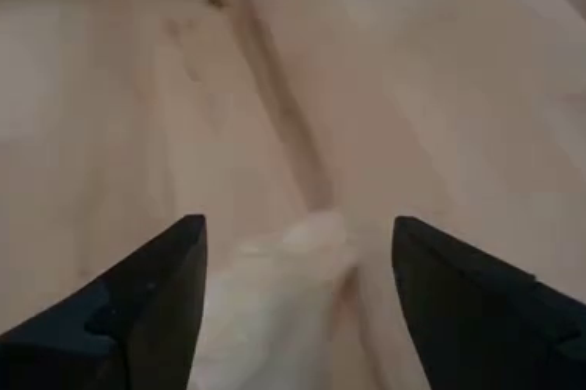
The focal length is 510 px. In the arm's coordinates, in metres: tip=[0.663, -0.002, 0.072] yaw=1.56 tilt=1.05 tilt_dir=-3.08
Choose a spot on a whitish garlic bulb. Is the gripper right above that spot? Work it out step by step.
Whitish garlic bulb: at (266, 313)
Going straight down, the gripper lands at: (318, 331)
Gap right in the image: about -0.015 m
Gap up in the image: about 0.007 m
Image right, in the arm's axes = (cos(yaw), sin(yaw)) = (cos(1.56), sin(1.56)) = (0.011, 1.000)
Image up, in the arm's axes = (-sin(yaw), cos(yaw)) = (-1.000, 0.011)
Move = gap right * image right + gap up * image up = -0.015 * (0.011, 1.000) + 0.007 * (-1.000, 0.011) = (-0.007, -0.015) m
Goal = tip + move = (0.663, -0.002) + (-0.007, -0.015) = (0.656, -0.017) m
Length of the move = sqrt((-0.007)^2 + (-0.015)^2) = 0.017 m
Lined up (within 0.02 m)? 0.017 < 0.02, so yes
